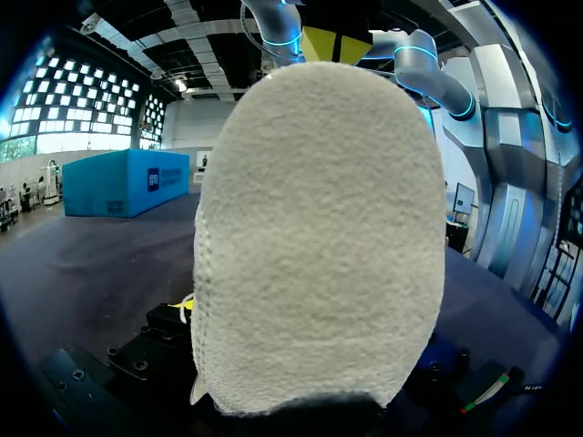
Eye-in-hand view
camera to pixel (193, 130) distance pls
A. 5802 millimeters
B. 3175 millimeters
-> A
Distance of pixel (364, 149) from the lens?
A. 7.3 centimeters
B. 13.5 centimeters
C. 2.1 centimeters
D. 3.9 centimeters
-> D
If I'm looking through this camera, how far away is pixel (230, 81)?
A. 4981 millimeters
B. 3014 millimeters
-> A
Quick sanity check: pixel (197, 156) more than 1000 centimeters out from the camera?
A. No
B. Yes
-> A
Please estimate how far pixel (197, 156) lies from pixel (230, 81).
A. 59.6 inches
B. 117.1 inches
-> B
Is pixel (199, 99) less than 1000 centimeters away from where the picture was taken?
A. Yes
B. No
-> A
